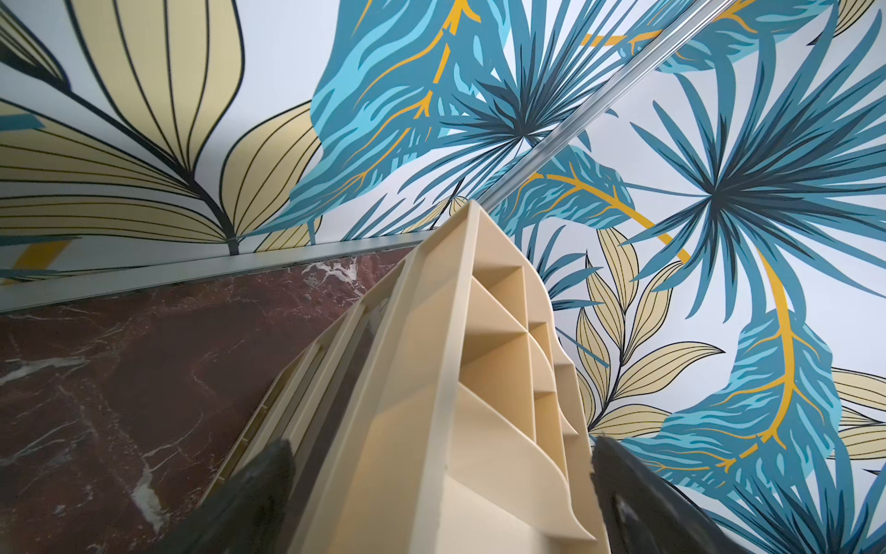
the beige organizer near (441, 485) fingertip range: 0.7 in
